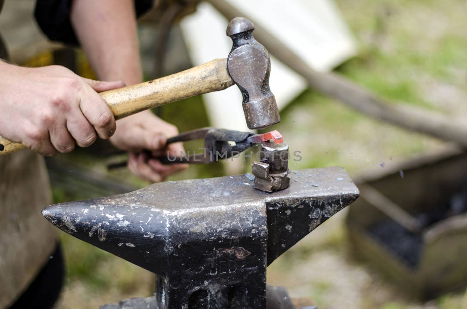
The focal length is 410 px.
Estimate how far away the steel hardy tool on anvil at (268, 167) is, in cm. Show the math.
Endpoints: (270, 141), (270, 192)
Actual span ≈ 12.5 cm
Span in the image = 192 - 141 = 51 px
Depth = focal length * actual span / span in the image = 410 * 12.5 / 51 = 100.5 cm
